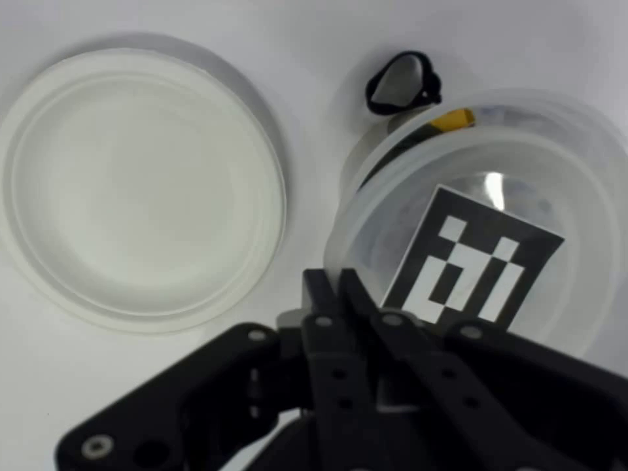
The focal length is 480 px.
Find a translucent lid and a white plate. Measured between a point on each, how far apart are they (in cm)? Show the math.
Translucent lid: pixel (576, 261), depth ~ 17.5 cm
White plate: pixel (138, 190), depth ~ 24.6 cm
Difference across the image ~ 17.9 cm
Depth difference = 24.6 - 17.5 = 7.1 cm
Total distance = sqrt(difference across the image**2 + depth difference**2) = sqrt(17.9**2 + 7.1**2) = 19.3 cm
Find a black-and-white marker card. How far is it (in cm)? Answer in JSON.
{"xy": [468, 258], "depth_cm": 17.6}
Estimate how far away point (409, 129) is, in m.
0.180
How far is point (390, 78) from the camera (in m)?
0.228
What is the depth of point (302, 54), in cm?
22.5
